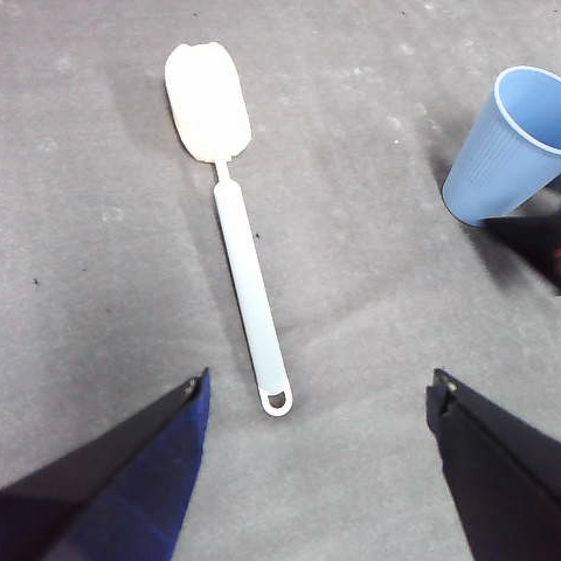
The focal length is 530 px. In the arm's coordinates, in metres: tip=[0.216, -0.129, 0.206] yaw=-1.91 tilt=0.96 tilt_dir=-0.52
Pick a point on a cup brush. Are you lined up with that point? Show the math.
Cup brush: pixel (246, 263)
Going straight down, the gripper lands at: (231, 520)
Offset right in the picture: about -0.007 m (as if seen from straight overhead; perspective puts the point's pixel right of the landing spot)
Offset up in the picture: about 0.151 m
Picture right, in the arm's axes = (cos(yaw), sin(yaw)) = (cos(-1.91), sin(-1.91)) = (-0.333, -0.943)
Picture up, in the arm's axes = (-sin(yaw), cos(yaw)) = (0.943, -0.333)
Move = offset right * picture right + offset up * picture up = -0.007 * (-0.333, -0.943) + 0.151 * (0.943, -0.333) = (0.145, -0.044) m
Goal = tip + move = (0.216, -0.129) + (0.145, -0.044) = (0.361, -0.173) m
Length of the move = sqrt(0.145^2 + (-0.044)^2) = 0.152 m
Lined up (within 0.02 m)? 0.152 >= 0.02, so no
